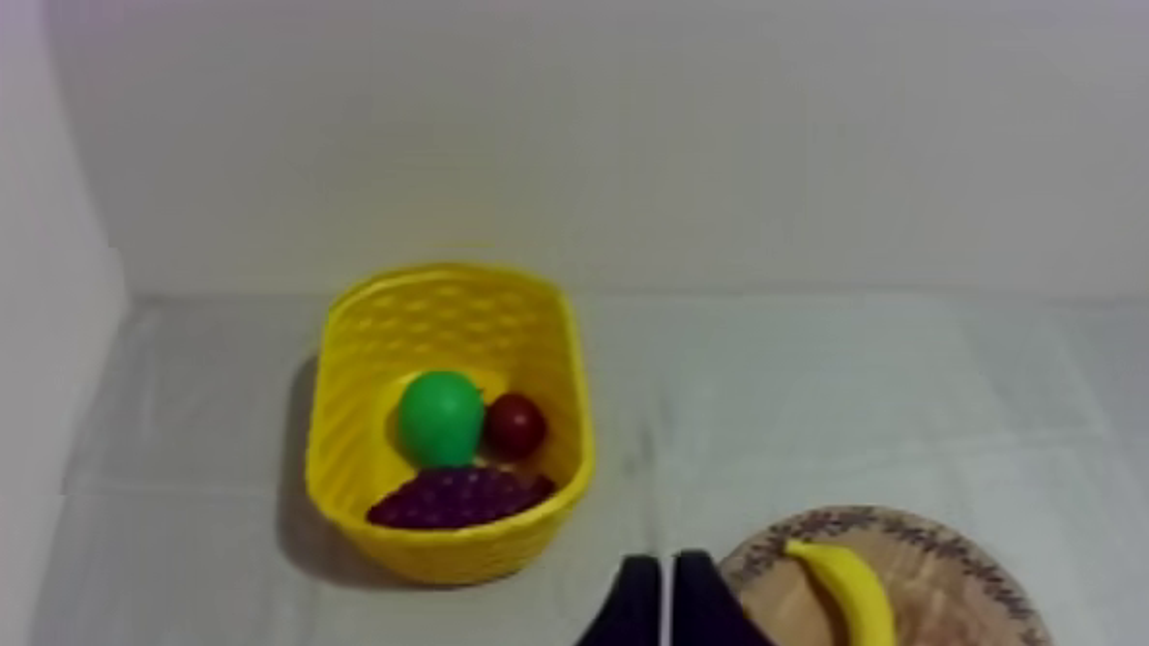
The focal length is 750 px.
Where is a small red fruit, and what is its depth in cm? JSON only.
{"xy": [515, 424], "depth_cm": 57.9}
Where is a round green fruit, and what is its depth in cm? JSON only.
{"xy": [440, 416], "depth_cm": 55.5}
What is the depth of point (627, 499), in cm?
60.2
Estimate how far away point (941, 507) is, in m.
0.628
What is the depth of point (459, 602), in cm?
52.5
